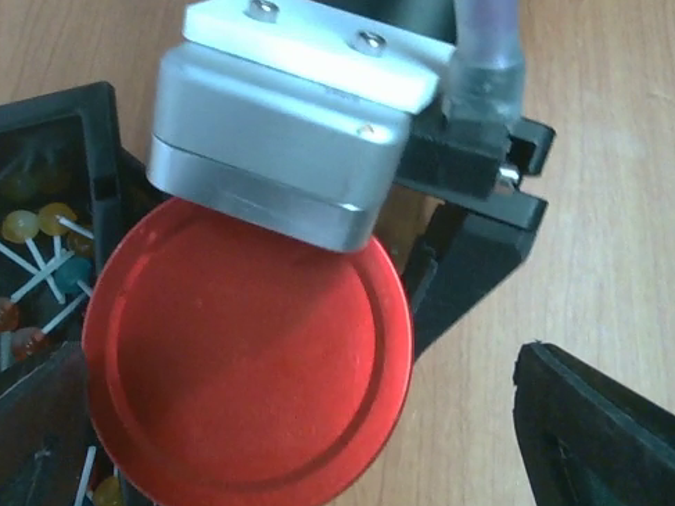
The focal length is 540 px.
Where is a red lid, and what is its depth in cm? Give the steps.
Position in the image: (250, 350)
Edge pixels: (83, 337), (402, 400)
Size in pixels = sqrt((402 - 83)**2 + (400 - 337)**2) = 325 px
Actual size ~ 6.0 cm
Depth = focal length * actual size / size in pixels = 540 * 6.0 / 325 = 10.0 cm
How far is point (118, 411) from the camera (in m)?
0.10
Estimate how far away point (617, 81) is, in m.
0.23
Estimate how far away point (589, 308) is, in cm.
21.0
